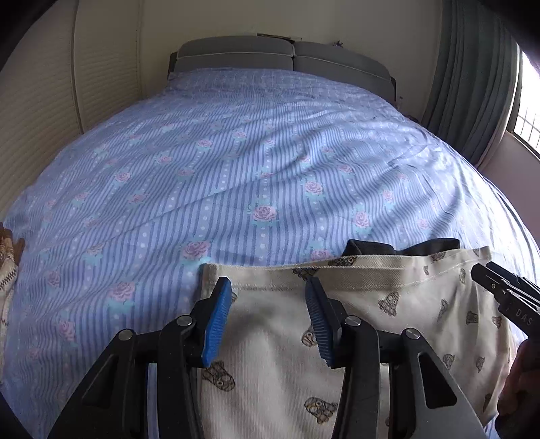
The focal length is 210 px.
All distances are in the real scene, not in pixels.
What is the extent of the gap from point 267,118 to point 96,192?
35.0cm

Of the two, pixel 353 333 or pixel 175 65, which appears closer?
pixel 353 333

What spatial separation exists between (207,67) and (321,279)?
5.210ft

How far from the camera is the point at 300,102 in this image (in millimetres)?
561

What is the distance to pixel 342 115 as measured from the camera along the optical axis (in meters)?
0.507

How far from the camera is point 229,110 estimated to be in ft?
1.442

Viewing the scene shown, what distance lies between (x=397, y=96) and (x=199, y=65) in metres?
1.856

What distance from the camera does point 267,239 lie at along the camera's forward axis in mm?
168

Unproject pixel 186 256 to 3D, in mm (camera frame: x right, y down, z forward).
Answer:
(-62, 20, 150)

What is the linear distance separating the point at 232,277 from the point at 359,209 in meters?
0.149

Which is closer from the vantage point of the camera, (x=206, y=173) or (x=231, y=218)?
(x=231, y=218)

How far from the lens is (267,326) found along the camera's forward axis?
0.122 metres

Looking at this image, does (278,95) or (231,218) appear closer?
(231,218)

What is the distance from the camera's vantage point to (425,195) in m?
0.249

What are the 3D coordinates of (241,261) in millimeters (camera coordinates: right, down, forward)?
(-19, 24, 153)

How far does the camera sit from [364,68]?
115.4cm

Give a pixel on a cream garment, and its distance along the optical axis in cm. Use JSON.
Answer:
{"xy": [276, 340], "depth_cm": 11.7}

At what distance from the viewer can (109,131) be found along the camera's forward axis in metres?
0.382
